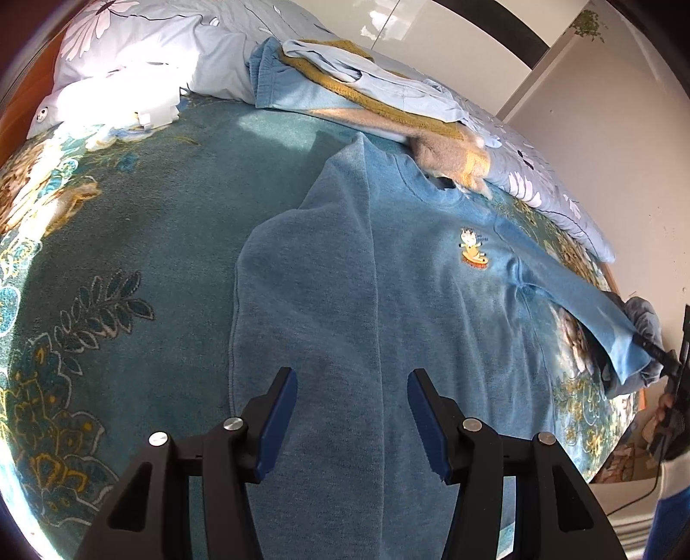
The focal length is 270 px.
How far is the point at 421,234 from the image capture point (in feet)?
0.961

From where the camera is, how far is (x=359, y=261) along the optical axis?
206mm

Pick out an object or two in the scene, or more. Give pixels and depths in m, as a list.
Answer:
- blue sweatshirt (388, 275): 0.249 m
- teal floral bedspread (130, 258): 0.161 m

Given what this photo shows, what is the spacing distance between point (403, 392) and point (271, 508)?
0.129m

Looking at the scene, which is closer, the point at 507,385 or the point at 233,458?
the point at 233,458

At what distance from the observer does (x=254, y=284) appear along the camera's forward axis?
17.8 centimetres

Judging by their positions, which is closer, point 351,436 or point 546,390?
point 351,436

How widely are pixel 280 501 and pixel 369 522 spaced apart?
0.185 ft

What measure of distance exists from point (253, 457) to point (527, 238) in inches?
18.75

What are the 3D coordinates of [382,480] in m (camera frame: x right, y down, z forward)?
(0.021, 0.111, 0.139)

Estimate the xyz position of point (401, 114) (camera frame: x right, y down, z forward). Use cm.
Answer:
(8.6, -31.4, 35.3)

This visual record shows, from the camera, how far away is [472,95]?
127.8 centimetres

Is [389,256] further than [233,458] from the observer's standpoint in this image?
Yes

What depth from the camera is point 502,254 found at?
1.065 feet

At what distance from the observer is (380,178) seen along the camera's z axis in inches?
12.02

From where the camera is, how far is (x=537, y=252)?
35.4 centimetres

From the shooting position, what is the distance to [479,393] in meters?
0.218

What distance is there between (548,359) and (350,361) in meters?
0.307
